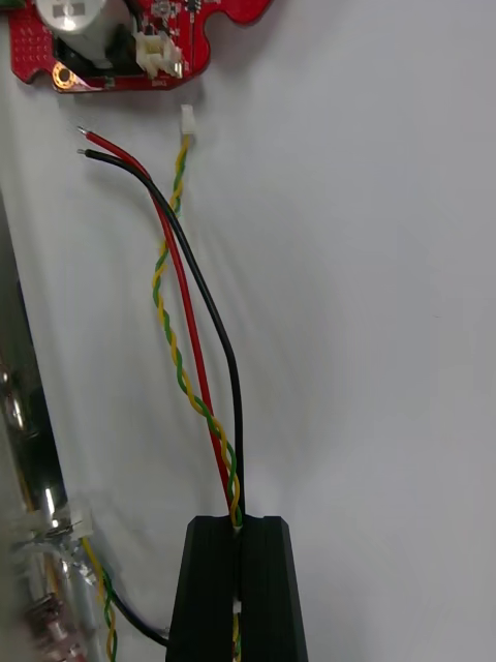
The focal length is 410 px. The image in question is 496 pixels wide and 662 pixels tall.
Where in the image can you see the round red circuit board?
(196, 50)

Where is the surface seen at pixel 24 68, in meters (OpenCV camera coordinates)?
(-0.054, -0.065, 0.101)

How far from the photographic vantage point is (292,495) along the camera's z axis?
0.122 meters

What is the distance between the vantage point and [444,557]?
125 millimetres

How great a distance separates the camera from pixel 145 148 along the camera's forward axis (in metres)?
0.107

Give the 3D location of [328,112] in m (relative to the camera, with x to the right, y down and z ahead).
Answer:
(0.023, -0.057, 0.105)

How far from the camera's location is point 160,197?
0.105 m

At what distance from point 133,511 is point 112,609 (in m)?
0.035

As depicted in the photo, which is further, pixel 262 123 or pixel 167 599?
pixel 167 599

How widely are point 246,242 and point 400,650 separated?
13.8 centimetres

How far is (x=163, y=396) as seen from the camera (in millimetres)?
117

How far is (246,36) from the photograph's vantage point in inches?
4.03

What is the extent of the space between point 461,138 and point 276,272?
60 millimetres

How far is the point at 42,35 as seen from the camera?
9.9cm

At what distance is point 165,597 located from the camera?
12.7cm

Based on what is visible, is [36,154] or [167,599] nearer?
[36,154]

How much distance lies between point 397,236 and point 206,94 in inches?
2.46

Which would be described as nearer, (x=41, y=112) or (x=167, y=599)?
(x=41, y=112)
